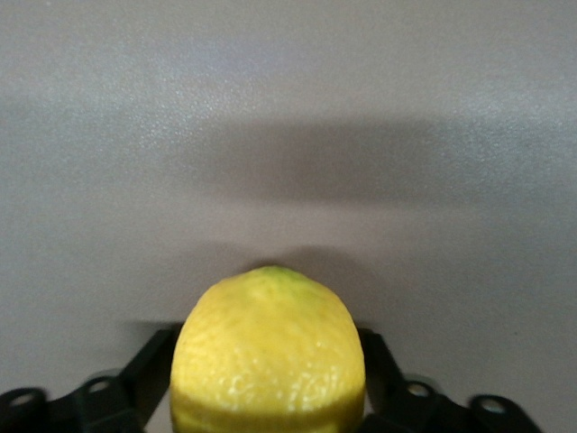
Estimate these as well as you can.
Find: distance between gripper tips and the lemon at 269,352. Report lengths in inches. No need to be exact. 3 inches
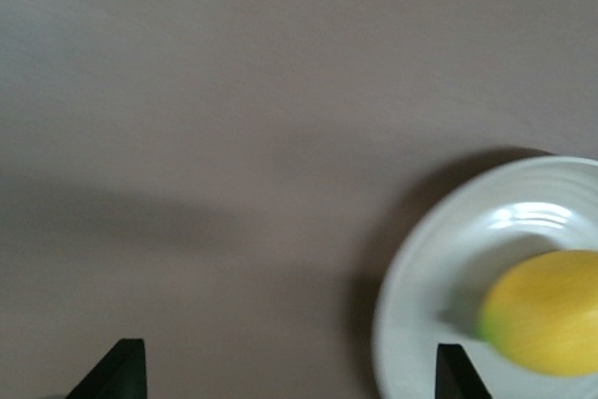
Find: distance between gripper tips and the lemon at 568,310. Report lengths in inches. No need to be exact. 6 inches
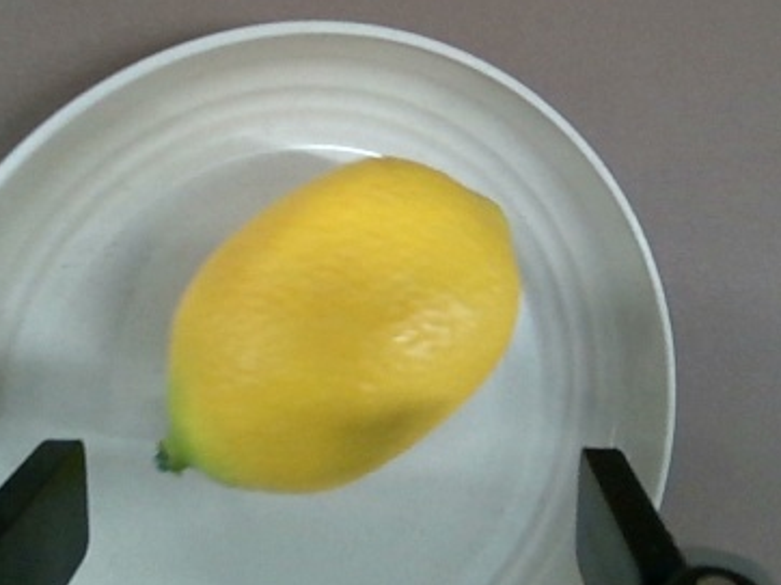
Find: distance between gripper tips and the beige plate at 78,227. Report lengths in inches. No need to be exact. 3 inches
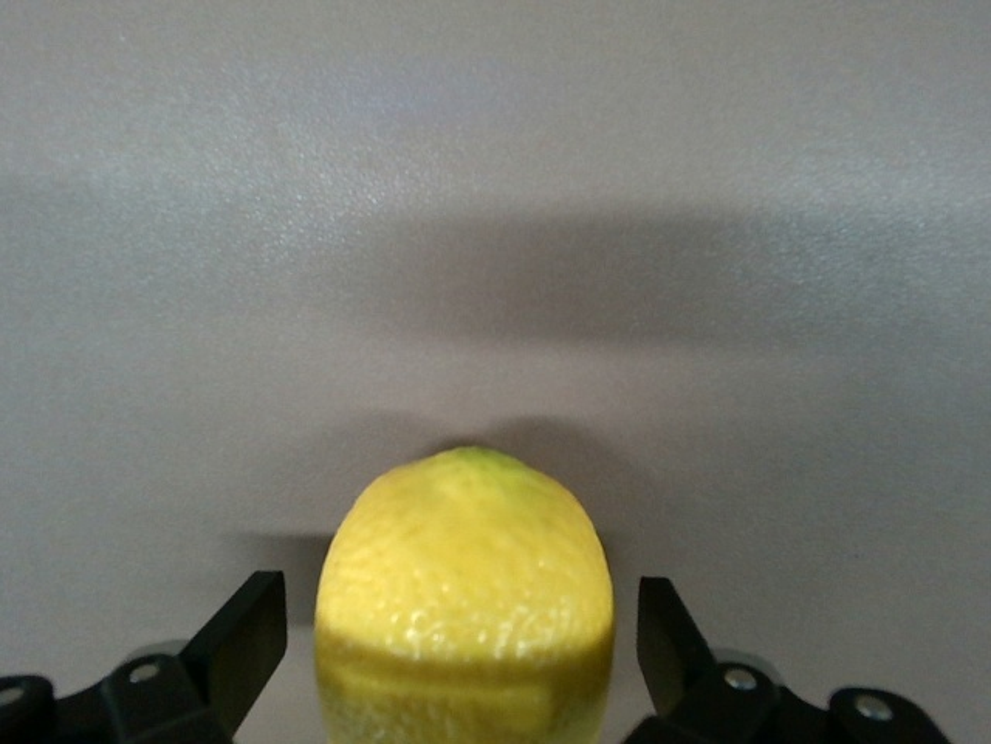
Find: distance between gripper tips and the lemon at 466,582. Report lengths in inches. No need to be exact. 3 inches
